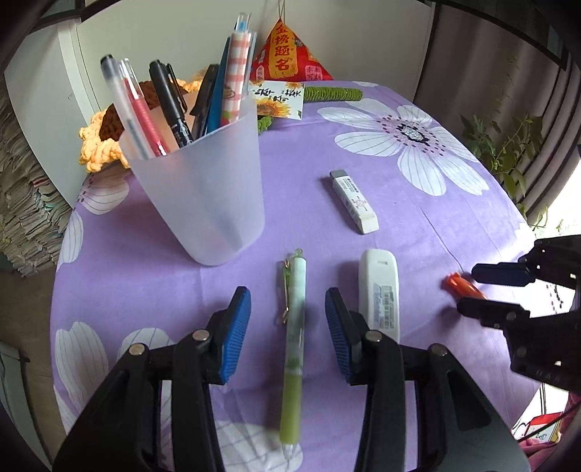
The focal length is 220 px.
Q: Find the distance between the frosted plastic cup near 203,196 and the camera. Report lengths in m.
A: roughly 0.097 metres
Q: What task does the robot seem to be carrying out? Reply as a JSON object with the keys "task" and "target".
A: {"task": "picking up a pen", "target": "pale green pen lying on the table"}
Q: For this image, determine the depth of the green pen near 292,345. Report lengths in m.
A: roughly 0.115 metres
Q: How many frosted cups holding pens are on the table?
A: Just one
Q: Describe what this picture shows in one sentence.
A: Black robot gripper fingers reach over a purple tablecloth with white flowers, where a pale green pen, two small white block-like items and a frosted cup full of pens sit, while another black gripper holds a small red object at the right.
